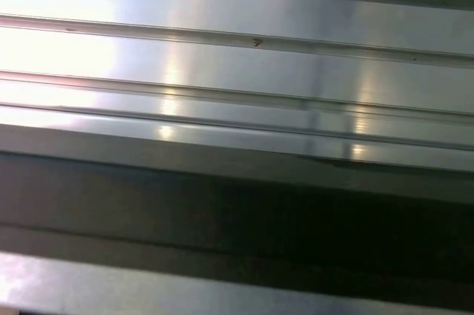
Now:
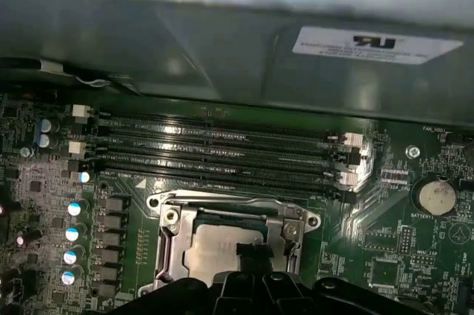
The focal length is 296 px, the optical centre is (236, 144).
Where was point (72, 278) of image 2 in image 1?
out of view
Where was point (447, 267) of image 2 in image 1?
out of view
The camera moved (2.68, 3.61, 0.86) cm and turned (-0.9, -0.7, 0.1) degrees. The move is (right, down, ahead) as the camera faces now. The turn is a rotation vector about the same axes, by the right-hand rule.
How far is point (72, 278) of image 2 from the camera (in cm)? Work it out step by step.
Same point in image 1: out of view, so can't triangulate
Estimated depth ≈ 17.3 cm
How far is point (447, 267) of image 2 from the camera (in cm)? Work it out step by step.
Same point in image 1: out of view, so can't triangulate
Estimated depth ≈ 17.1 cm
